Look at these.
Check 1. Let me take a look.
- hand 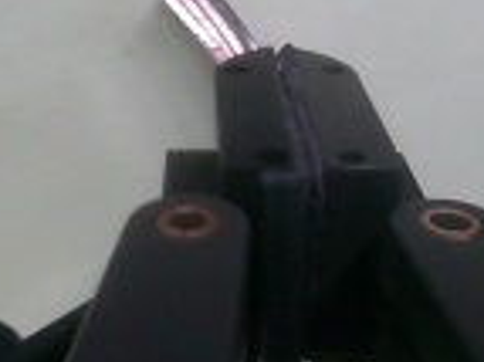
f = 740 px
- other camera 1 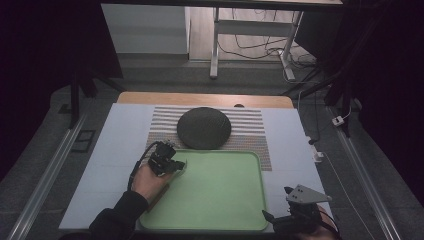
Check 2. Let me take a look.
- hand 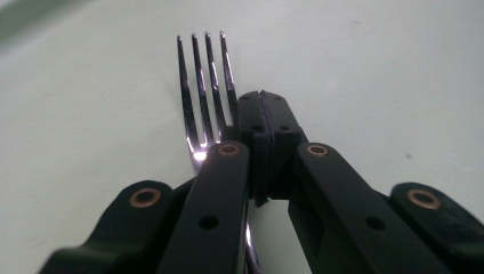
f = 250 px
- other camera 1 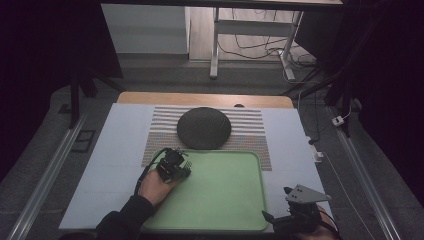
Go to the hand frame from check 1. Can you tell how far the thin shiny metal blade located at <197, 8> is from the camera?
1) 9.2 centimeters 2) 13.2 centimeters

2

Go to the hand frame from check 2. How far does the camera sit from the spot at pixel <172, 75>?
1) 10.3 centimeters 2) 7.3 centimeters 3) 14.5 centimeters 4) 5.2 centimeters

1

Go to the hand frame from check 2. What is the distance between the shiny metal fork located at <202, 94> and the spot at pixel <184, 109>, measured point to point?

1.0 centimeters

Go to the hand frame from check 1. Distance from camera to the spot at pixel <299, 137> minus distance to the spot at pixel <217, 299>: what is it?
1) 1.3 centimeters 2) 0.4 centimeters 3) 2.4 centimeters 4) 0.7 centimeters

3

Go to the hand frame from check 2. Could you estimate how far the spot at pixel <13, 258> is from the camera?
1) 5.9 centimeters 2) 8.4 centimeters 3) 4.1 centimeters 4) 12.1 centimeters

2

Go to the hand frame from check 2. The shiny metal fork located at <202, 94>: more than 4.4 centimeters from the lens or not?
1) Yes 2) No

1

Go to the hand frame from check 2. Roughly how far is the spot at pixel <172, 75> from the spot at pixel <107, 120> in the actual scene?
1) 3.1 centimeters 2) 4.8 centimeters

1

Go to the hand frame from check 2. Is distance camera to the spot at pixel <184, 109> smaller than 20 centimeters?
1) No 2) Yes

2

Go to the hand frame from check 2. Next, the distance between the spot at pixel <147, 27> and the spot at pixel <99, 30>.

1.9 centimeters

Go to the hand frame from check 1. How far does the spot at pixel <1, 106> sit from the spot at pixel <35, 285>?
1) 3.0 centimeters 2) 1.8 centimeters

1

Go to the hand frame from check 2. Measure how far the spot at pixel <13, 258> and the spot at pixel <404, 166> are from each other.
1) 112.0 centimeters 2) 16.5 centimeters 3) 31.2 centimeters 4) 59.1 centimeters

2

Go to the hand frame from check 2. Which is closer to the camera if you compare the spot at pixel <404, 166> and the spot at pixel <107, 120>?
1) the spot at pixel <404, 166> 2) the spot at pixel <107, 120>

2

